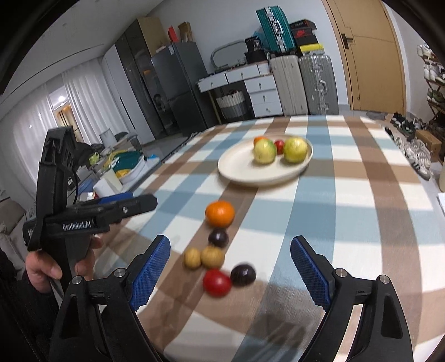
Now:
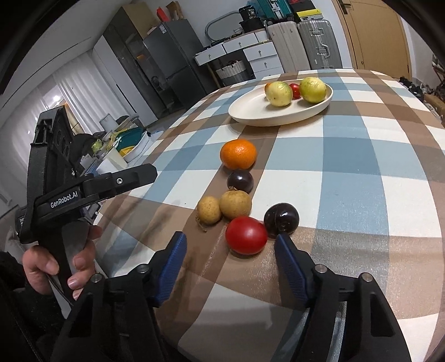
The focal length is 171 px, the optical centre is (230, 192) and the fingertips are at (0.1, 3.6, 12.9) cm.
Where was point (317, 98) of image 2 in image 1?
[298, 158]
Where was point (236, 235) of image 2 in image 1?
[209, 282]
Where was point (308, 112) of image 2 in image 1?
[285, 176]
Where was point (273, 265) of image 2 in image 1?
[235, 304]
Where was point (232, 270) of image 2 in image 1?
[206, 304]
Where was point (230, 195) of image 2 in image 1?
[208, 251]
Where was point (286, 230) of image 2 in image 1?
[245, 284]
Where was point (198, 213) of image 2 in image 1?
[184, 259]
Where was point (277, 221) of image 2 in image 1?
[239, 277]
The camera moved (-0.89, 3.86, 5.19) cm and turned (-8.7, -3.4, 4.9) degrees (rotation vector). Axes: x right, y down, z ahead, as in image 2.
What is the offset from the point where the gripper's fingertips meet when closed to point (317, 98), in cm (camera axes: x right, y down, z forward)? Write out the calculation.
Match in image 1: (298, 158)
Lens distortion: too large to triangulate
Depth by eye ≈ 22.2 cm
Right of the camera ≈ 14.3 cm
Down from the camera ≈ -15.5 cm
Offset = (right, down, depth) - fingertips = (14.3, -15.5, 22.2) - (0.1, 3.6, 12.9) = (14.2, -19.1, 9.3) cm
Between the fingers? no
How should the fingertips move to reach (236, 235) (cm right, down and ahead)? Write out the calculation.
Match in image 1: (209, 282)
Lens distortion: too large to triangulate
Depth by eye ≈ 11.9 cm
Right of the camera = (x - centre x) · depth / focal length = (236 - 230) · 11.9 / 171 = 0.4 cm
Down from the camera = (y - centre y) · depth / focal length = (235 - 192) · 11.9 / 171 = 3.0 cm
Offset = (right, down, depth) - fingertips = (0.4, 3.0, 11.9) - (0.1, 3.6, 12.9) = (0.3, -0.6, -1.0) cm
Between the fingers? yes
